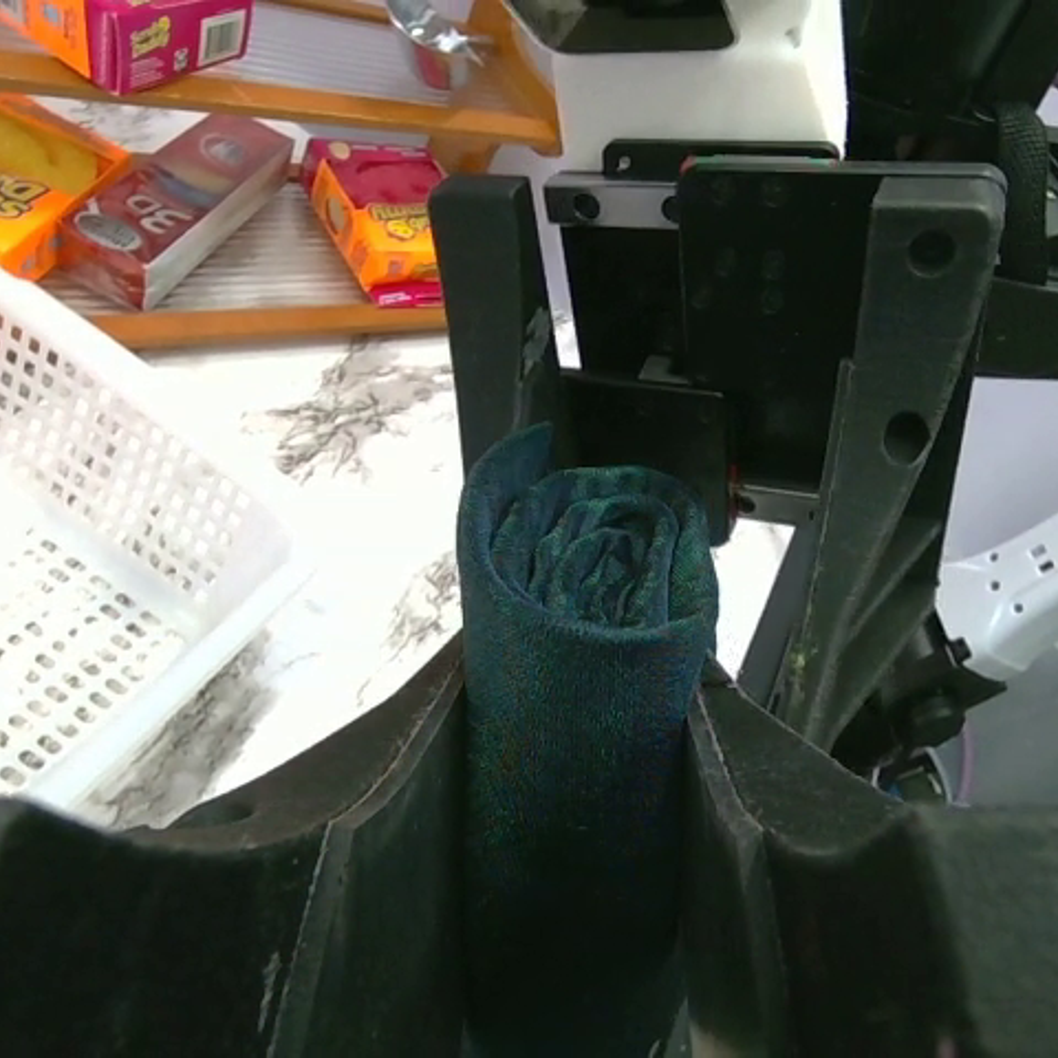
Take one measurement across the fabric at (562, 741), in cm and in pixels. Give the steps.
Physical size ≈ 2.4 cm
Endpoints: (468, 741), (684, 741)
Size in the image = 684 - 468 = 216 px
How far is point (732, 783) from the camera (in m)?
0.086
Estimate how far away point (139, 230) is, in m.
0.530
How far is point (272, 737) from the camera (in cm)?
44.2
